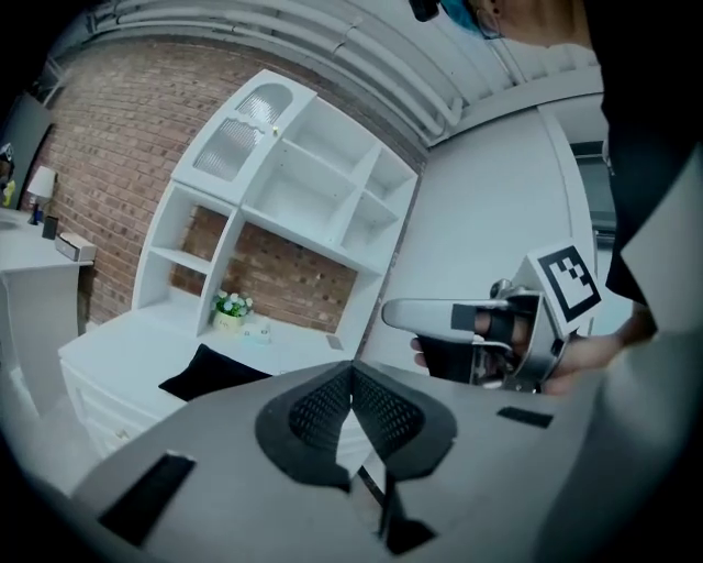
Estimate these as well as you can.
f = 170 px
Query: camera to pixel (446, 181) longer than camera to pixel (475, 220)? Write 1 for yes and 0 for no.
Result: 1
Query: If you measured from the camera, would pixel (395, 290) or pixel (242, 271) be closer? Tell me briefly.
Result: Pixel (242, 271), by the look of it.
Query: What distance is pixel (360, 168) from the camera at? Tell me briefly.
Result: Looks like 30.8 in.
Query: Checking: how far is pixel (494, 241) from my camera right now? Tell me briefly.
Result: Estimated at 28.0 in.
